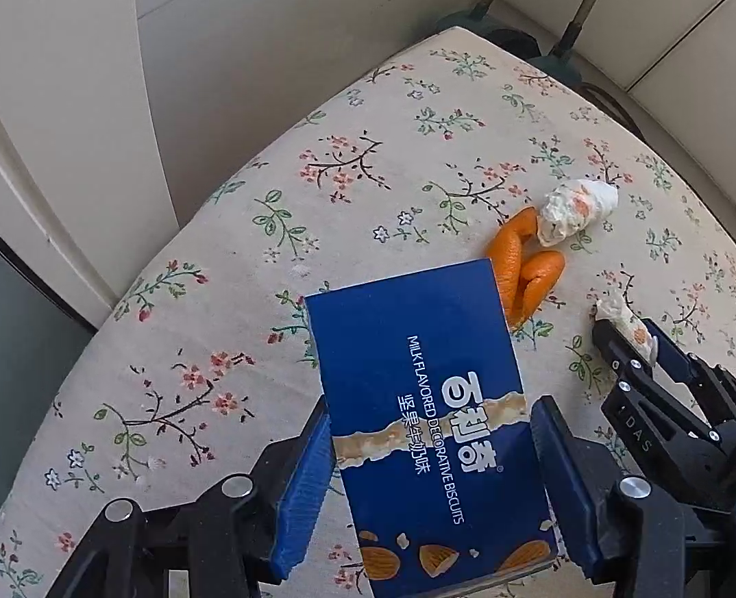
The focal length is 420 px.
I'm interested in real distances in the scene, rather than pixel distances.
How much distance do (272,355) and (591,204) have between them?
0.21 m

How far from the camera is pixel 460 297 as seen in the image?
4.52 inches

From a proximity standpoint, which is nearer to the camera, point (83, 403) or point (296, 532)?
point (296, 532)

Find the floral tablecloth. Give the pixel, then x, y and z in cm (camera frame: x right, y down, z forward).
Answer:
(248,280), at (-6.0, -0.9, 20.5)

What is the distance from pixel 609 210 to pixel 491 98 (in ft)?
0.42

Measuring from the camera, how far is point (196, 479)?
0.557 ft

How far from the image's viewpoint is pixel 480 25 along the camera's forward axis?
2.041ft

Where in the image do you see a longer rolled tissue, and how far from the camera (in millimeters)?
(577,208), 233 millimeters

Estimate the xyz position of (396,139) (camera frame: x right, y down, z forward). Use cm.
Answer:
(1.6, -10.3, 26.0)

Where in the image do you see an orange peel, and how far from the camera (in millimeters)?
(519, 266), 228 millimeters

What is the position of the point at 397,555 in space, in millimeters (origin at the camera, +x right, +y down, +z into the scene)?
(5, 67, 96)

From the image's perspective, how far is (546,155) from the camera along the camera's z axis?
0.936 feet

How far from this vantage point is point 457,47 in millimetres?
316

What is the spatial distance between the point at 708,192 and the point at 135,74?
1.11 meters

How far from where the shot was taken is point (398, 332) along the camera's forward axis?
0.11 metres

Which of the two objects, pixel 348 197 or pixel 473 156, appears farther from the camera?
pixel 473 156

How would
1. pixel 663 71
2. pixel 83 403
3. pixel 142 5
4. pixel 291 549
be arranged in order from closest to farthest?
pixel 291 549, pixel 83 403, pixel 142 5, pixel 663 71

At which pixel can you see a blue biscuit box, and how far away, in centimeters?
(412,349), 11.1 centimeters

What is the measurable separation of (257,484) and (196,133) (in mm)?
376

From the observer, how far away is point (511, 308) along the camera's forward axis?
0.22 metres

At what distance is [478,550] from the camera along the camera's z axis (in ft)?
0.31
